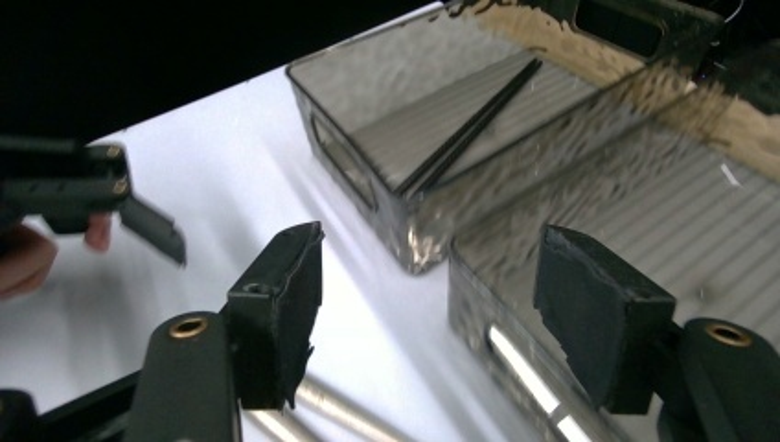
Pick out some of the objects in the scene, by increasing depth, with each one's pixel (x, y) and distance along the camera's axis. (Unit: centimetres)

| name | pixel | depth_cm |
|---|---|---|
| clear plastic bin | [688, 196] | 26.9 |
| black chopstick | [433, 168] | 30.8 |
| clear plastic bin | [372, 107] | 34.0 |

